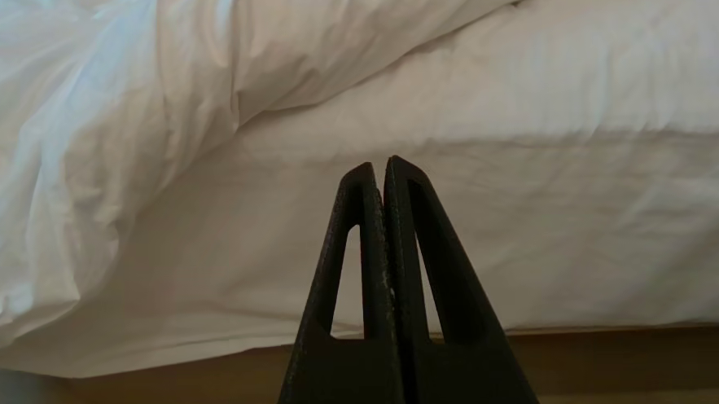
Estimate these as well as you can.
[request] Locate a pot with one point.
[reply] No pot in this image.
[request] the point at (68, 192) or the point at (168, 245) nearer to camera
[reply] point at (68, 192)
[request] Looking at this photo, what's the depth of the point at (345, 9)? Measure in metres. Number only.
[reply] 0.38
